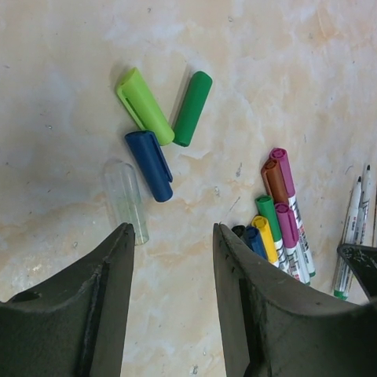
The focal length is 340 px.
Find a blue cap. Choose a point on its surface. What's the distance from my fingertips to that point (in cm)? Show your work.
Where the fingertips would meet: pixel (172, 232), depth: about 14.9 cm
Blue cap: pixel (150, 154), depth: about 17.3 cm
Forward = object depth - fingertip depth = 17.3 - 14.9 = 2.4 cm
Right of the fingertips: about -1.2 cm
Down from the fingertips: about -3.7 cm
Straight-line distance = sqrt(forward^2 + right^2 + down^2) = sqrt(2.4^2 + (-1.2)^2 + (-3.7)^2) = 4.6 cm
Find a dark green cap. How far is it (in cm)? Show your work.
Location: (191, 108)
Edges: (178, 145), (204, 72)
Apparent size = sqrt((204 - 178)^2 + (145 - 72)^2) = 77 px
Real size: about 4.4 cm
Depth = focal length * real size / apparent size = 340 * 4.4 / 77 = 19.4 cm
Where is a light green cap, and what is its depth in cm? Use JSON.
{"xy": [144, 106], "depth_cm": 16.7}
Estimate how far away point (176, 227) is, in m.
0.208
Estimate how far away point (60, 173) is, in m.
0.155
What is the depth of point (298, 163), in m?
0.290
